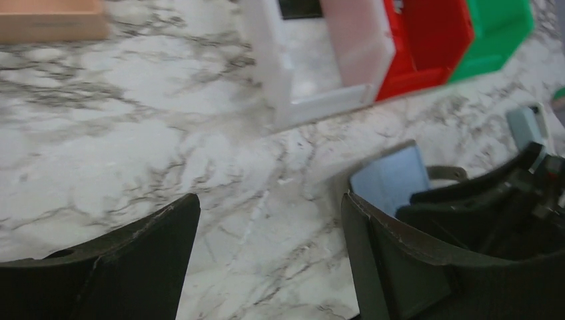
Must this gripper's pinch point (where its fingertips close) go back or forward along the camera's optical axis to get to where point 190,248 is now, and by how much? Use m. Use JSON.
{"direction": "back", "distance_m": 0.018}

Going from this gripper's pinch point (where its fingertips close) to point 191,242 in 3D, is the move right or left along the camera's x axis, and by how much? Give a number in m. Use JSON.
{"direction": "left", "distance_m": 0.036}

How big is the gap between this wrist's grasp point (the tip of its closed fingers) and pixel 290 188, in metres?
0.162

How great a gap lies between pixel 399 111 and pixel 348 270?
0.688ft

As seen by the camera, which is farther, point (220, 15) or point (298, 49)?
point (298, 49)

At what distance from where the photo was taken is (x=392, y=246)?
3.19 inches

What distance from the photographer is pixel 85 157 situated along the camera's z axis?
0.239m

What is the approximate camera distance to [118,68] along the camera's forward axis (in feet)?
0.824

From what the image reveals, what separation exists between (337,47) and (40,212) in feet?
1.060

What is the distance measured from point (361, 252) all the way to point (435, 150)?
1.121ft

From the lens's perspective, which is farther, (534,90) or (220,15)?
(534,90)

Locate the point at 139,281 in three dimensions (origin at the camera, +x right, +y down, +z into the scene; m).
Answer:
(-0.043, 0.034, 0.084)

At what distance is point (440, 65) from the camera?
0.353 meters

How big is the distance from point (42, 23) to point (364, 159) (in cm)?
32.2

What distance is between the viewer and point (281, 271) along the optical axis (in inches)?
11.91

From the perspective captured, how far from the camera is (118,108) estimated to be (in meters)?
0.250

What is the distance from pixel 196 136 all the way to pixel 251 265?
0.455 feet

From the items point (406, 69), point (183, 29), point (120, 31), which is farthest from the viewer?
point (406, 69)

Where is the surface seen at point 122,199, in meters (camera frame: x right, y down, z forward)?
(-0.141, 0.031, 0.248)

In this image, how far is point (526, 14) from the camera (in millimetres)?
367

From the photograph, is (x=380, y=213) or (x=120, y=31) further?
(x=120, y=31)

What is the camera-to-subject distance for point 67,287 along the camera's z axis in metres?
0.056

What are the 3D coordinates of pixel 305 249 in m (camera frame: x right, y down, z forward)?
(0.022, 0.094, 0.314)

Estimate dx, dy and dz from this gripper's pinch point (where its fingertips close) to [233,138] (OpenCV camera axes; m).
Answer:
(-0.045, -0.044, 0.139)

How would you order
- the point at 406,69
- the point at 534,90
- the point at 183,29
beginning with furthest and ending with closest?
1. the point at 534,90
2. the point at 406,69
3. the point at 183,29

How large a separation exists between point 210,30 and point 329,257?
27.1 cm

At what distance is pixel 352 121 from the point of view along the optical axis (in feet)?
1.133
